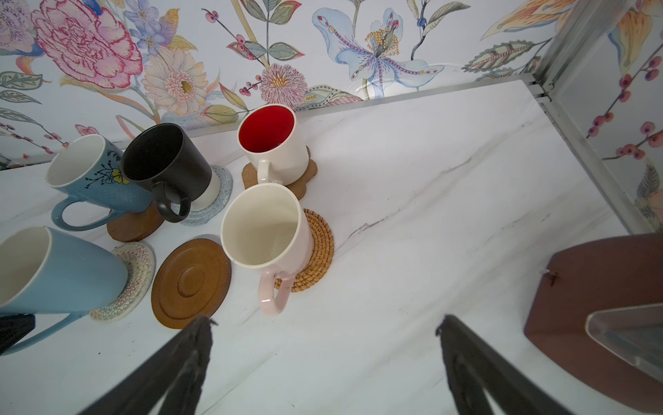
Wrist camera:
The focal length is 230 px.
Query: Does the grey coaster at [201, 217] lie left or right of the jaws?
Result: Left.
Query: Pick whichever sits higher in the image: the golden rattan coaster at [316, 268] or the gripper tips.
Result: The golden rattan coaster at [316, 268].
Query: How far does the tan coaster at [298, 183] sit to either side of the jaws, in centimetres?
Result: 4.3cm to the left.
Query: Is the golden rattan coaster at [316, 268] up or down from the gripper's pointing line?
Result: Down.
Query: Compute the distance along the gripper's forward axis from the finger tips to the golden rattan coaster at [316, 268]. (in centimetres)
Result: 16.5cm.
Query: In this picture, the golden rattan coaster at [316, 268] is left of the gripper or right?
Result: Left.
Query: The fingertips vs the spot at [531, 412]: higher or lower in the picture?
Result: Higher.
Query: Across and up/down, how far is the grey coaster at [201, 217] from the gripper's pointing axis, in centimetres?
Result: 19.5cm to the left and 9.8cm down.
